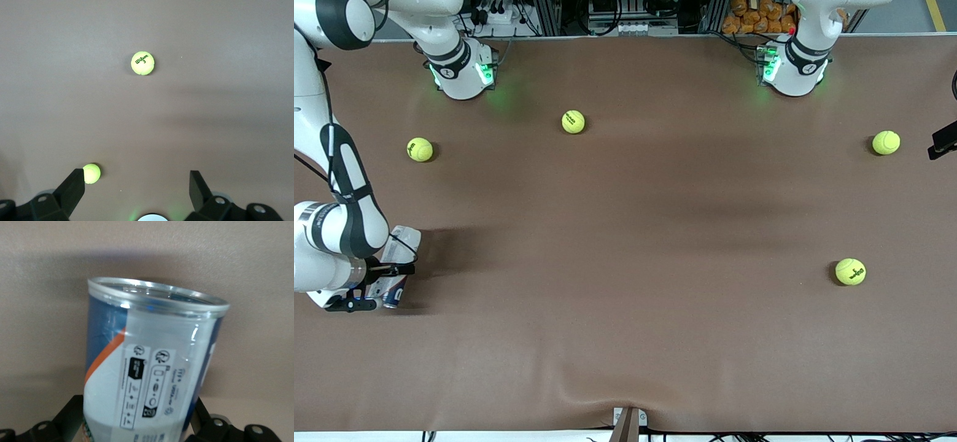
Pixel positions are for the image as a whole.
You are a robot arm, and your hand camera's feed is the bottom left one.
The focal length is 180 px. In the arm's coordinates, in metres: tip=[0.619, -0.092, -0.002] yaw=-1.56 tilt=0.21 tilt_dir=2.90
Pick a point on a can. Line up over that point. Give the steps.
Can: pixel (151, 373)
Spot straight below the gripper: (136, 397)
Error right in the picture ≈ 0.016 m
Error up in the picture ≈ 0.062 m
Picture right, in the arm's axes = (cos(yaw), sin(yaw)) = (cos(-1.56), sin(-1.56)) = (0.011, -1.000)
Picture up, in the arm's axes = (-sin(yaw), cos(yaw)) = (1.000, 0.011)
Move = error right × picture right + error up × picture up = 0.016 × (0.011, -1.000) + 0.062 × (1.000, 0.011) = (0.062, -0.015) m
Goal = tip + move = (0.619, -0.092) + (0.062, -0.015) = (0.681, -0.107) m
Distance to move = √(0.062² + (-0.015)²) = 0.064 m
Lined up to begin with (within 0.02 m)? 0.064 ≥ 0.02, so no
